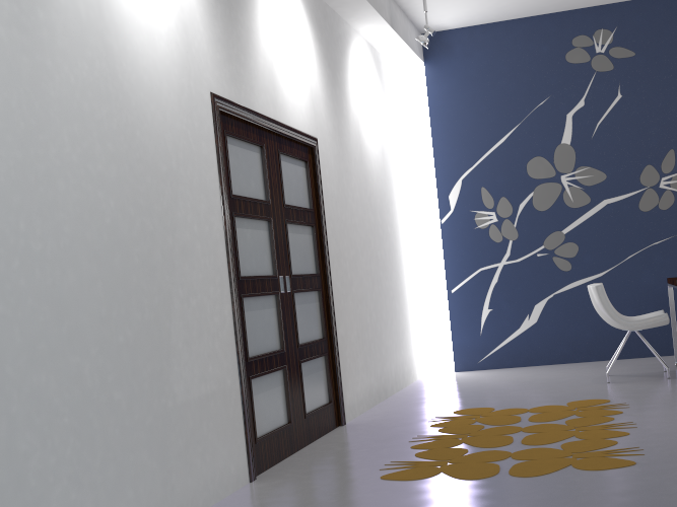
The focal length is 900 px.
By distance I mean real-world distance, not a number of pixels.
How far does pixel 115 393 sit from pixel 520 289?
6019 millimetres

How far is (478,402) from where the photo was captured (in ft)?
22.3

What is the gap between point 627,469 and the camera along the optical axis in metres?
4.03

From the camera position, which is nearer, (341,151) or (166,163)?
(166,163)

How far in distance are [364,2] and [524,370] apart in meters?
3.79

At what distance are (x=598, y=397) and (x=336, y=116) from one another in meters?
2.92

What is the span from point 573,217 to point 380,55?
2.48 m

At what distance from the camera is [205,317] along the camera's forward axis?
445 centimetres

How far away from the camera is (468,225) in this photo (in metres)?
9.14

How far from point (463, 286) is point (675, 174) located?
7.72 ft

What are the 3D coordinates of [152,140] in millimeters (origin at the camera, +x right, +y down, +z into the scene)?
(-831, -507, 4149)

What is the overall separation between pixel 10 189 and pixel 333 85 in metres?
4.21

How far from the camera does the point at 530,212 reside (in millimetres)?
8957

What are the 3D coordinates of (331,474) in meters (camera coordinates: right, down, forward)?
(-0.04, 1.16, 4.71)

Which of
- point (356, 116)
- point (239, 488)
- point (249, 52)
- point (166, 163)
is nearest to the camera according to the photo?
point (166, 163)

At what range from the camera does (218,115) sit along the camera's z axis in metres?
4.87

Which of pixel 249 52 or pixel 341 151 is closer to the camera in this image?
pixel 249 52

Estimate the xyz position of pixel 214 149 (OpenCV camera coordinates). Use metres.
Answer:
(-0.64, -0.54, 4.79)

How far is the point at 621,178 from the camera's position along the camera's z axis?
28.5 feet

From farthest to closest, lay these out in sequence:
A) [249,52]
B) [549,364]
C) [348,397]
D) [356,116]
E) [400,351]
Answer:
[549,364] → [400,351] → [356,116] → [348,397] → [249,52]

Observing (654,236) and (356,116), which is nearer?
(356,116)

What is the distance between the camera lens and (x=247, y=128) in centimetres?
531

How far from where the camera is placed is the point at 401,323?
841 centimetres
